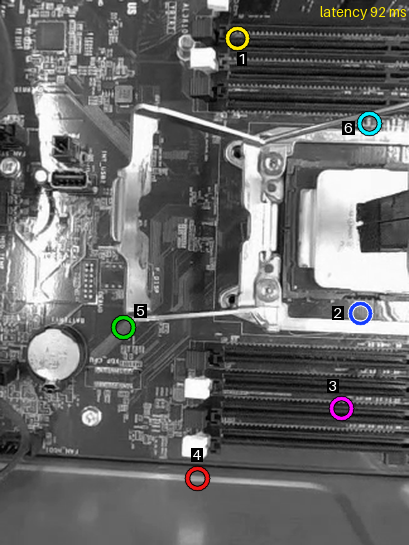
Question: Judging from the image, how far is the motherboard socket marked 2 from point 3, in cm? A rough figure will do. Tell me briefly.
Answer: It comes to 4 cm.

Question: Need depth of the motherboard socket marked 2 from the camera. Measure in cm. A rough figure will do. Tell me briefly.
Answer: Around 19 cm.

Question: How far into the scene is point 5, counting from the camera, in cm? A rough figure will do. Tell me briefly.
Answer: The camera is 19 cm from point 5.

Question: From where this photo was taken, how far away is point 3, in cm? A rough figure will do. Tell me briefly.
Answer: It's roughly 19 cm from the lens.

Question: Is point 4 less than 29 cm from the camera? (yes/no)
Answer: yes

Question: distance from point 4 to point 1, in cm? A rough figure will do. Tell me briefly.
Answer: It's about 16 cm.

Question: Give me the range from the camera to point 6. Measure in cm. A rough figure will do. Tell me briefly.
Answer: About 19 cm.

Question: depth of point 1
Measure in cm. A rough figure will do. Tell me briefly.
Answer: The depth is 18 cm.

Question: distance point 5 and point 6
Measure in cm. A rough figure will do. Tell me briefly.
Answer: About 12 cm, straight-line.

